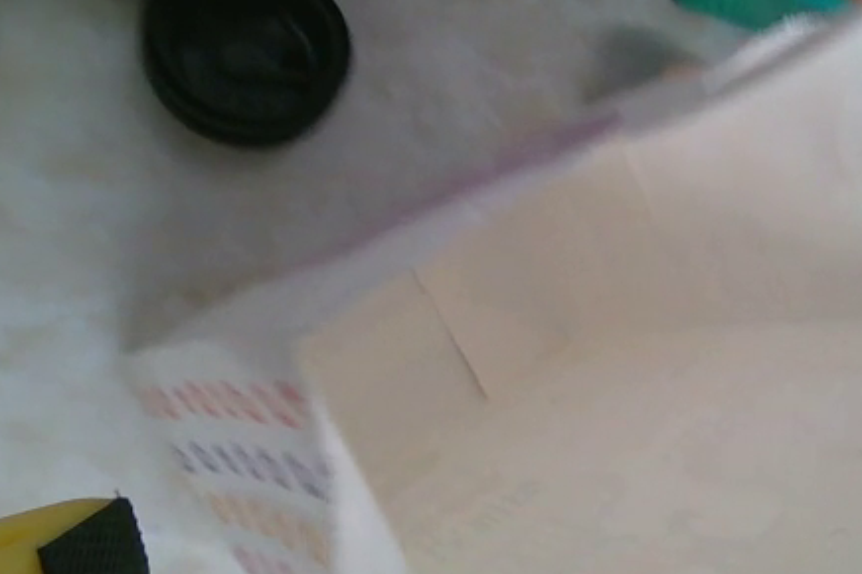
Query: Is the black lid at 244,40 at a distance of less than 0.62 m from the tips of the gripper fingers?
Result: yes
